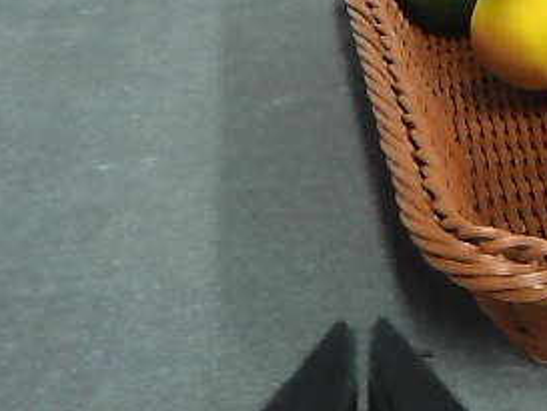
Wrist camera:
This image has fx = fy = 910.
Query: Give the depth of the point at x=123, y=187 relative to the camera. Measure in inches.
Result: Close to 14.5in.
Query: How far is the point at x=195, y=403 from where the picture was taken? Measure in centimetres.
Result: It's about 27.7cm away.
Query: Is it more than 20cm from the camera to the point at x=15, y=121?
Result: Yes
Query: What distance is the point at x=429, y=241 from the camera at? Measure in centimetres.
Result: The depth is 23.0cm.
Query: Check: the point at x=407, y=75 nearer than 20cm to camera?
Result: No
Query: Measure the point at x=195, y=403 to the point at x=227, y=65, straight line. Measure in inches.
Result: Roughly 8.2in in a straight line.
